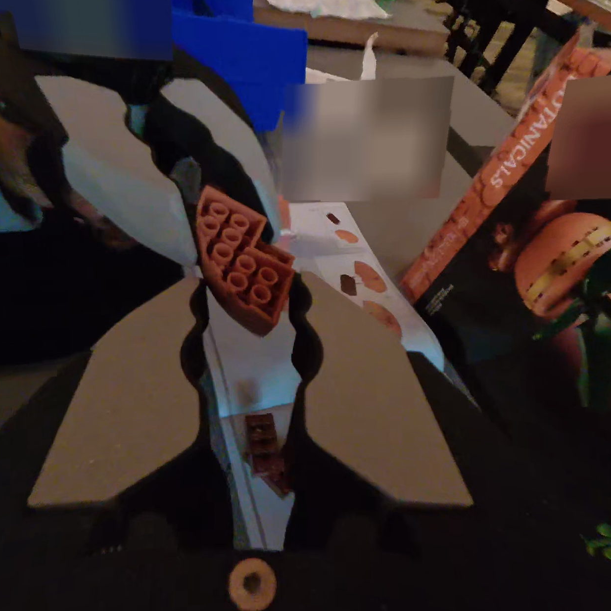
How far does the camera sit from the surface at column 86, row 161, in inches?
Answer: 4.7 inches
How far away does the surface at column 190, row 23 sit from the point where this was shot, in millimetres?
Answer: 324 millimetres
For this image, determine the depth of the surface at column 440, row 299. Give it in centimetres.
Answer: 32.8 centimetres
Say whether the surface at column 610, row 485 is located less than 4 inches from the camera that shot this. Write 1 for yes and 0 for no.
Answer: 0
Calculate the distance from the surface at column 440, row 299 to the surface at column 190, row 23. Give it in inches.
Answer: 12.0 inches
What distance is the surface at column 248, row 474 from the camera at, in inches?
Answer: 8.9 inches
